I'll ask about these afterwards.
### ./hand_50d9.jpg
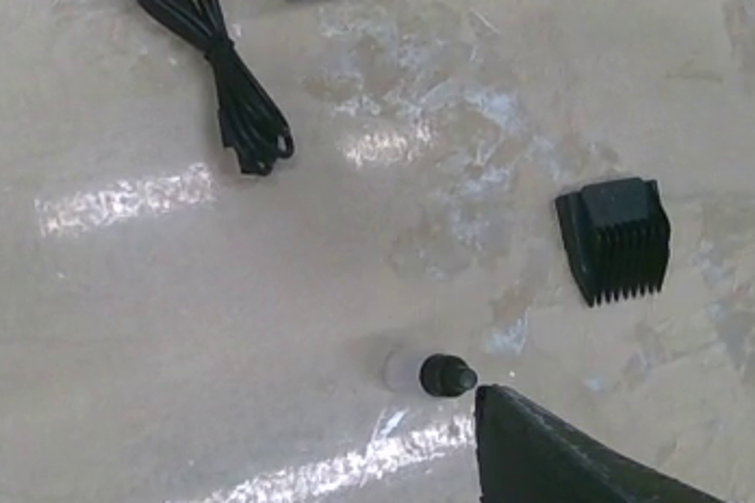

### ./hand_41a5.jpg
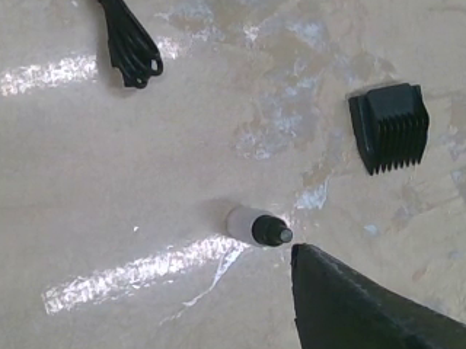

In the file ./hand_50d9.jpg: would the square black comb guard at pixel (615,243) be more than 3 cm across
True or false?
true

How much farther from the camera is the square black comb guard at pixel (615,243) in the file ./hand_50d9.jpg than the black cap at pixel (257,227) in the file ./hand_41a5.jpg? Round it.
7 cm

